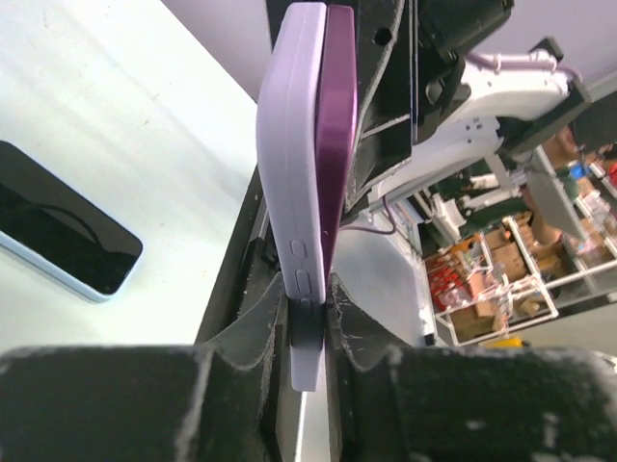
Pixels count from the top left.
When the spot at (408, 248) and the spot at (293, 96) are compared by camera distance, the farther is the spot at (408, 248).
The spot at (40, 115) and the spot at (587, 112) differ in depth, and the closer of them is the spot at (40, 115).
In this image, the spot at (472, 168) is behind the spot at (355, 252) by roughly 62.1 centimeters.
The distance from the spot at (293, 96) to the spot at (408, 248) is 102.3 centimeters.
